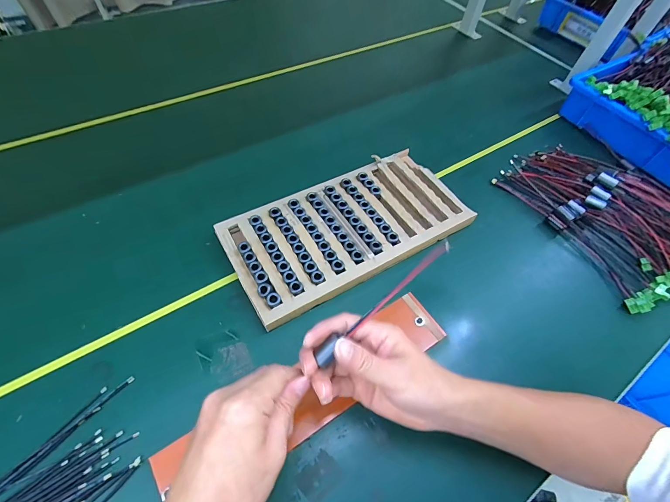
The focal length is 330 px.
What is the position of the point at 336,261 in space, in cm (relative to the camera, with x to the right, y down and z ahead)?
(0.3, 1.4, 45.0)

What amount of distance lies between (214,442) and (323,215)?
1.093 feet

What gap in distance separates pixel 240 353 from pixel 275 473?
0.188 m

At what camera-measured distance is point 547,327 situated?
45.2cm

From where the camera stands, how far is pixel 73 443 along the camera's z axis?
33.7 centimetres

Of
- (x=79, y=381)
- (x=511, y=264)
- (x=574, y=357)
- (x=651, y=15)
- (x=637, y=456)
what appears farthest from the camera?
(x=651, y=15)

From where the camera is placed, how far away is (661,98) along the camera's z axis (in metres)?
0.607

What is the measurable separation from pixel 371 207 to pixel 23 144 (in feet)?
3.401

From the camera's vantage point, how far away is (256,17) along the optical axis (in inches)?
54.30

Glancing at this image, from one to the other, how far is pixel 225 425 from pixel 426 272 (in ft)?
1.130

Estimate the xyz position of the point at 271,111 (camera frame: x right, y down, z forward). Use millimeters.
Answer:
(-163, -359, 860)

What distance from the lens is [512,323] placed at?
1.475ft

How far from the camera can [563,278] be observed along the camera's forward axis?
49.9 centimetres

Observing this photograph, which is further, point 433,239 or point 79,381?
point 433,239

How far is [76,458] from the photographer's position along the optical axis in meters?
0.331

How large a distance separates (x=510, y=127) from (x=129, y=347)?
2.605ft

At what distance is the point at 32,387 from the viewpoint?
0.363m

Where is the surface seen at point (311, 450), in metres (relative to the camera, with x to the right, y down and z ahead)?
(-0.025, 0.210, 0.352)

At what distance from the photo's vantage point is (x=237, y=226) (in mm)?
485

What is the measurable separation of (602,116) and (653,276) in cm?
35.7

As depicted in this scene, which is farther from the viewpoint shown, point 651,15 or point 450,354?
point 651,15

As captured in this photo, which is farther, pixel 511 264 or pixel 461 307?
pixel 511 264

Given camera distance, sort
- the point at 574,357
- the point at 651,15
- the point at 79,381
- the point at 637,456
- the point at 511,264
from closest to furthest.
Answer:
the point at 637,456
the point at 79,381
the point at 574,357
the point at 511,264
the point at 651,15
